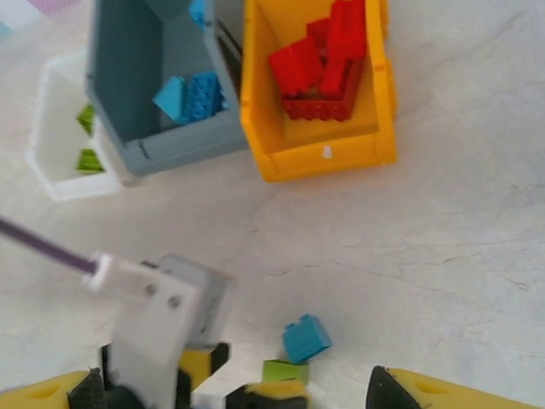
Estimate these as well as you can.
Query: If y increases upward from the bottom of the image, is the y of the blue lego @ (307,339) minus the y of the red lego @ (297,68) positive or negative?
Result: negative
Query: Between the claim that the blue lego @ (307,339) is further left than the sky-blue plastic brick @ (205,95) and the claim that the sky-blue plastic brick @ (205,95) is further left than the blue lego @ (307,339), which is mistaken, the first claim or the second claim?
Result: the first claim
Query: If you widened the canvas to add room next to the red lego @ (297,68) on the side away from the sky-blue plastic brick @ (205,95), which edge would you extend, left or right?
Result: right
